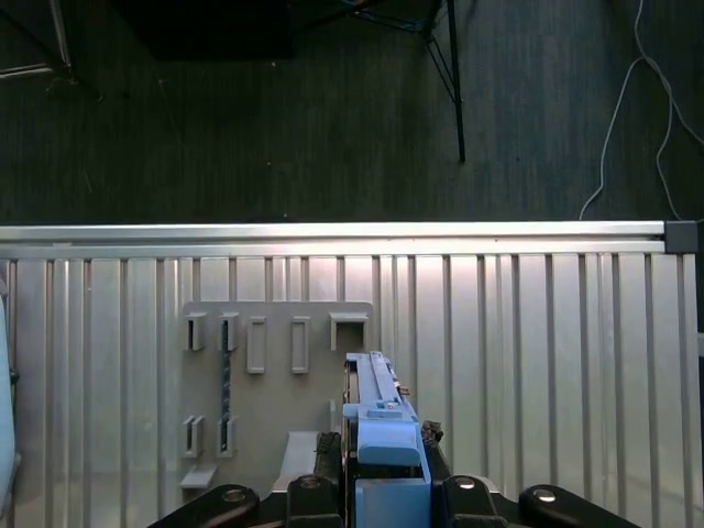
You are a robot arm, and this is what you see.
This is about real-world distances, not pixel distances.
The estimated distance from the point at column 52, row 57 to the point at column 172, row 117 is 31 centimetres.
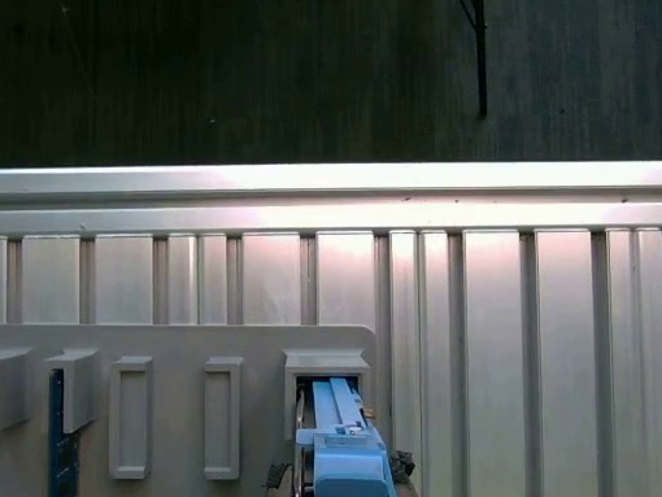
The estimated distance from the point at column 129, row 1 to the point at column 566, row 9 is 97 centimetres.
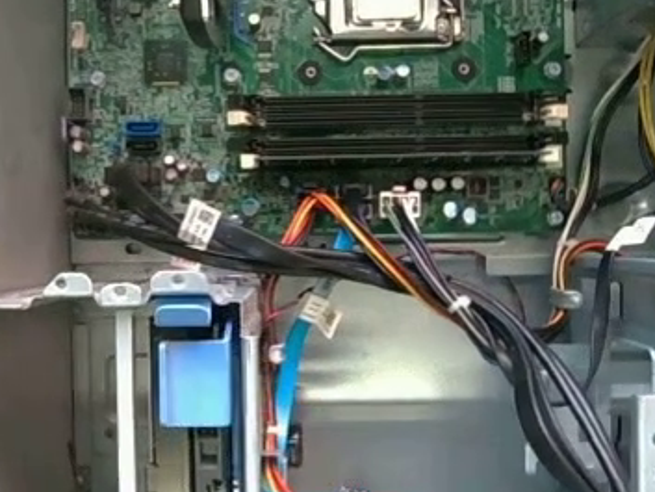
The estimated distance from the point at column 603, row 169 to the point at column 498, row 392 is 12 centimetres.
